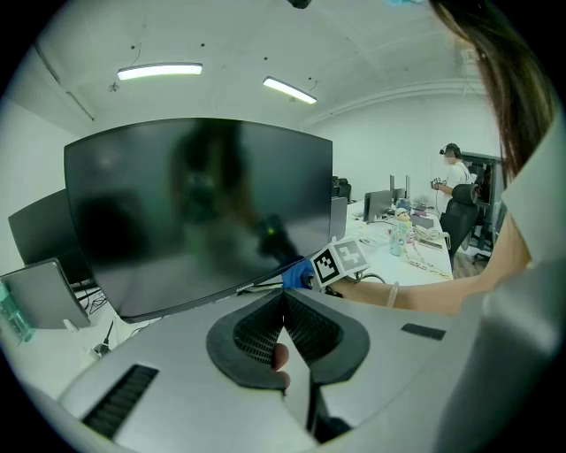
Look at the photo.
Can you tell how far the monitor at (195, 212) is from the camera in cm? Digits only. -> 20.3
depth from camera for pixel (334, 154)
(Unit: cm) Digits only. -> 294.4
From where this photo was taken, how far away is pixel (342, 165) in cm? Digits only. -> 288.5
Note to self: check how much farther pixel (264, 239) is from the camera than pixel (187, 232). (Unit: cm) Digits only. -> 9.4
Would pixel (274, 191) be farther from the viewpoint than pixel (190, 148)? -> yes
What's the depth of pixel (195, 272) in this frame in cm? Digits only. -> 22.2
